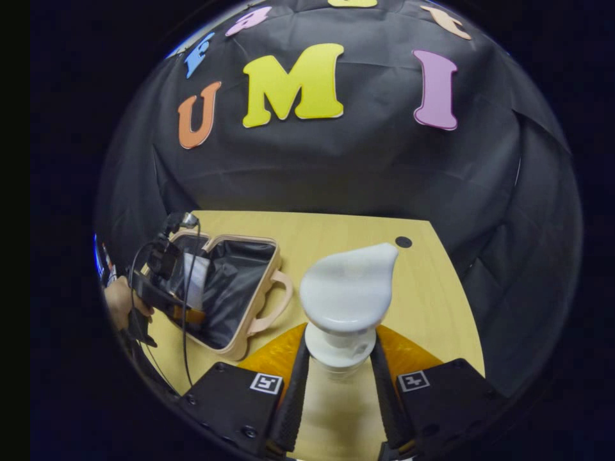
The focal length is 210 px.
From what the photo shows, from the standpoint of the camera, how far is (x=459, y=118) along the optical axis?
445 millimetres

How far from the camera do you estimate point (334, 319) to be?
0.07 meters

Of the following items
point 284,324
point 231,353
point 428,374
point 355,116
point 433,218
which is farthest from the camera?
point 433,218

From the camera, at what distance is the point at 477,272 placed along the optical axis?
2.585ft

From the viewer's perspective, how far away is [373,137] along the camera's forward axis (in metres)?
0.56

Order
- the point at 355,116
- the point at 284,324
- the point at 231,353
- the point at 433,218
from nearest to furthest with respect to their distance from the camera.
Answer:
1. the point at 231,353
2. the point at 284,324
3. the point at 355,116
4. the point at 433,218

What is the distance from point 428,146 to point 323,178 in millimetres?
368

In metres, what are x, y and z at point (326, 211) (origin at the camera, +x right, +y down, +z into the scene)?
(0.068, -0.080, 0.766)

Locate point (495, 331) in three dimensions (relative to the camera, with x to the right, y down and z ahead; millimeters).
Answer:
(885, 535, 578)

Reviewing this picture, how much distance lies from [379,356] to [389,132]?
65.0 cm

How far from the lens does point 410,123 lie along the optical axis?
50.5cm

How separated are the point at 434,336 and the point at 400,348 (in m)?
0.34

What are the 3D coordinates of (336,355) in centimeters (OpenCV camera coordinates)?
(1.4, 8.0, 9.9)

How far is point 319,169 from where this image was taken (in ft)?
2.19

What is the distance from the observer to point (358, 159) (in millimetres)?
619

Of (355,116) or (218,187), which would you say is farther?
(218,187)

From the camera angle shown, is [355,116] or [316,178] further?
[316,178]

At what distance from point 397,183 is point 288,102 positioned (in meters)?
0.47

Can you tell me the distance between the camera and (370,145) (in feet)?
1.90

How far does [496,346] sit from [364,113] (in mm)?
1258

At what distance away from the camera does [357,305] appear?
0.08 meters

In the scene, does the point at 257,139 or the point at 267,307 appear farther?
the point at 257,139

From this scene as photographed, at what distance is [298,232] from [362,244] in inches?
8.14
